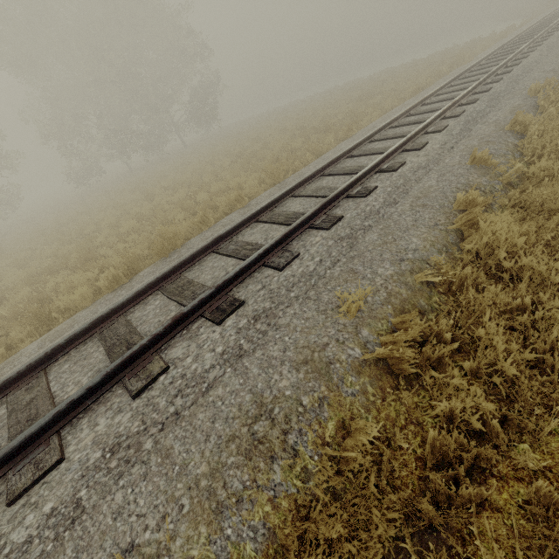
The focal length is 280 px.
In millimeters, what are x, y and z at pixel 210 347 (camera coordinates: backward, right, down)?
(-3395, -843, 822)

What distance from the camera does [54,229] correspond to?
15234 mm

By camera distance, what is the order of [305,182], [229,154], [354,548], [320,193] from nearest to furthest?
[354,548]
[320,193]
[305,182]
[229,154]

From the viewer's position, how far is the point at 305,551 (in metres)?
2.00

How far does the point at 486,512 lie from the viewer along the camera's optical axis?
202 centimetres

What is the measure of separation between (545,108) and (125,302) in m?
10.0

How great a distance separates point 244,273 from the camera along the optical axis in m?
4.33

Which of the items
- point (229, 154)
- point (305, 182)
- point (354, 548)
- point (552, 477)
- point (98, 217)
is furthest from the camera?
point (229, 154)

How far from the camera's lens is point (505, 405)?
2.51 m

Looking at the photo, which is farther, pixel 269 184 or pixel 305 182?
pixel 269 184

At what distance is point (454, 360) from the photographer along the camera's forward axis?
2.97m

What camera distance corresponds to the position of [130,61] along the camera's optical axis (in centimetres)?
2522

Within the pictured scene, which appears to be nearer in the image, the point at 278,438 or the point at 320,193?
the point at 278,438

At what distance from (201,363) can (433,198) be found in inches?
179

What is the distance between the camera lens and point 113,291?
20.2 ft

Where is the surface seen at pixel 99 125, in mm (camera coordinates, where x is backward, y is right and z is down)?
(-25141, -16224, -13867)

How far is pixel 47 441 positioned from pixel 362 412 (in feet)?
10.6

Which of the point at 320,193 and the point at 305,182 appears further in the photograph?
the point at 305,182

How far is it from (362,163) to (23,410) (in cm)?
784

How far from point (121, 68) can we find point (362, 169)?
1076 inches

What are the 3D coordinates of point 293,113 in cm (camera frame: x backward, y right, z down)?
(-2680, 138, -1587)
